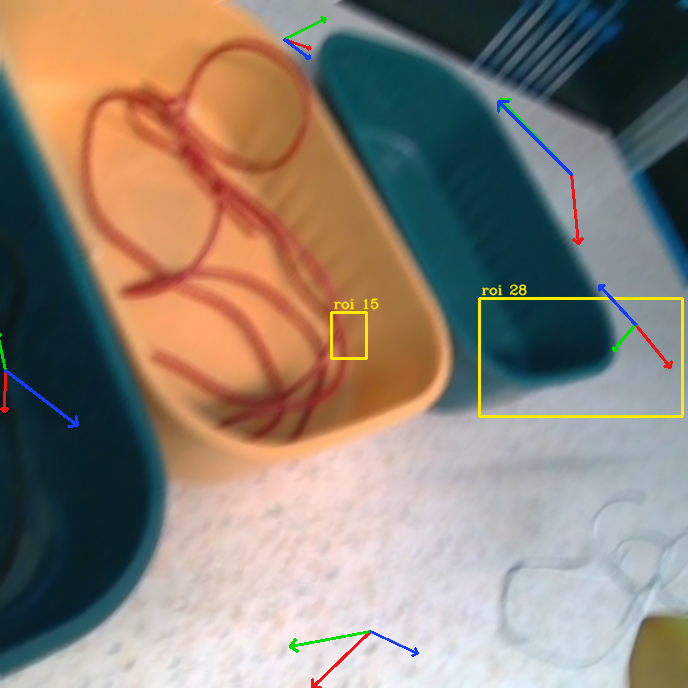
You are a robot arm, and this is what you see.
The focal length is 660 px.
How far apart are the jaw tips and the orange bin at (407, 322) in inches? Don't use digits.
Ten inches
